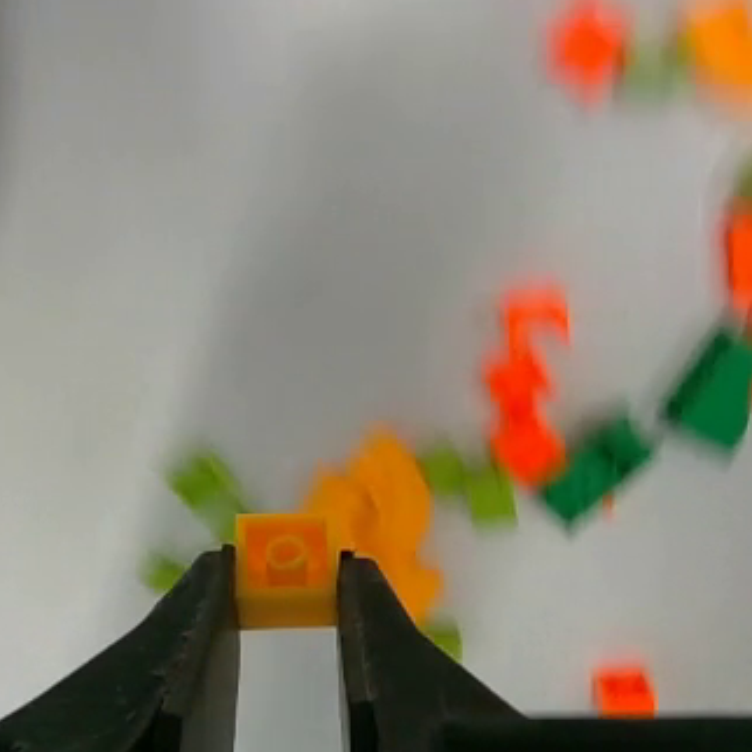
> Which would be the incorrect pick if the instruction was 'take the one on the right in this view', the green brick seen at [708, 405] or the tiny orange plastic brick seen at [283, 549]?
the tiny orange plastic brick
> If a cloth were dragged sideways across the view toward the left, which would be the final one it met, the tiny orange plastic brick seen at [283, 549] or the green brick seen at [708, 405]?
the tiny orange plastic brick
